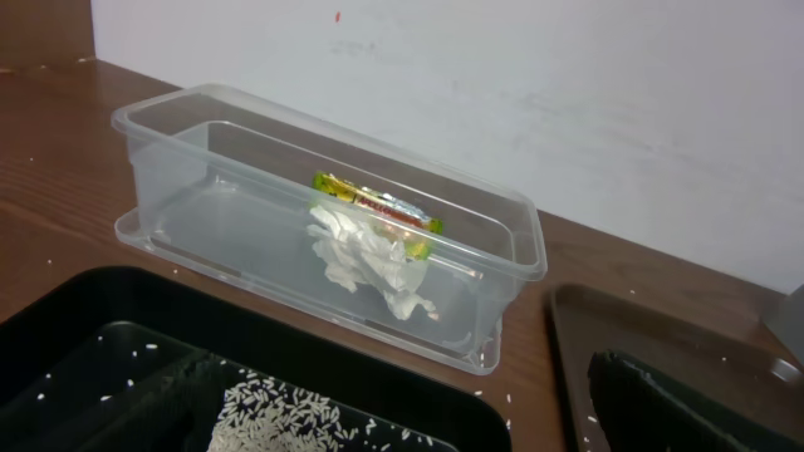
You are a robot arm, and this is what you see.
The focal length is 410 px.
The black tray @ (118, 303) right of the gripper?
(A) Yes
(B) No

B

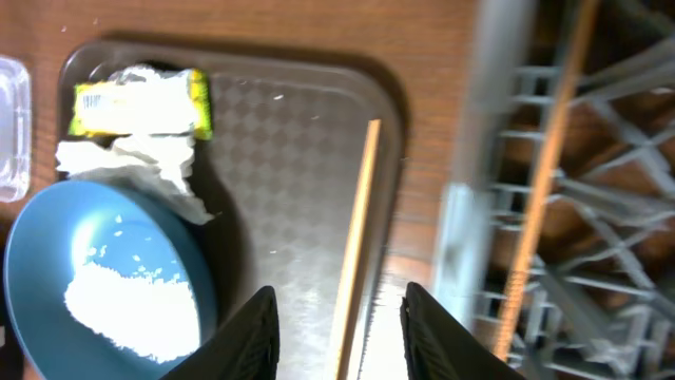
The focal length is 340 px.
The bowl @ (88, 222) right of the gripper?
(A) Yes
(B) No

B

